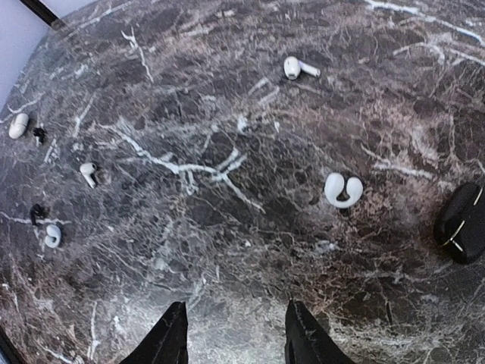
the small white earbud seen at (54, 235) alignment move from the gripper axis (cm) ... 21.1 left; 7.6 down
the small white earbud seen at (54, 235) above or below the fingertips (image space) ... above
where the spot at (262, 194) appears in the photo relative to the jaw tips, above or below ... above
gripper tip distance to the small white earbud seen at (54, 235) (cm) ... 26.2
